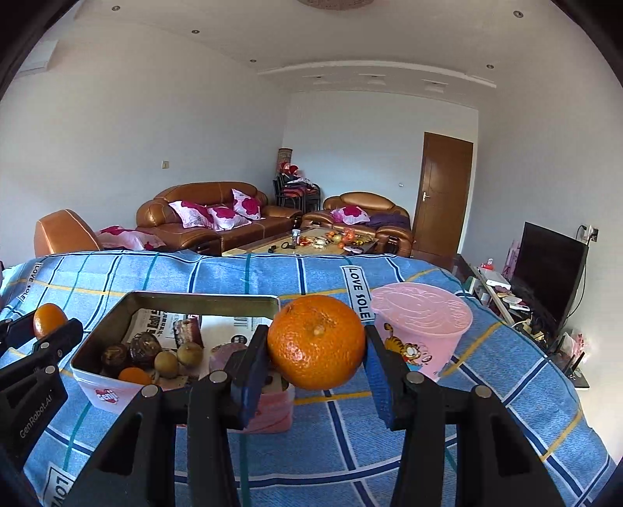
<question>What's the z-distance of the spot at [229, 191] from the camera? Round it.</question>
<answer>289 cm.</answer>
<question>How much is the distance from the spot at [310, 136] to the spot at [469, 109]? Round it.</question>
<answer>301 cm.</answer>
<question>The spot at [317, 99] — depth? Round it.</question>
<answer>369 cm.</answer>
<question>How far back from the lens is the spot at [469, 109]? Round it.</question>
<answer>283 cm.</answer>
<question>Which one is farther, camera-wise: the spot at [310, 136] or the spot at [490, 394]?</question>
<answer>The spot at [310, 136].</answer>
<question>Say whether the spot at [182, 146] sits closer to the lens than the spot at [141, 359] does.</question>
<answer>No.</answer>
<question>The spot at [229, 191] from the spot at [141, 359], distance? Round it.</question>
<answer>307 cm.</answer>
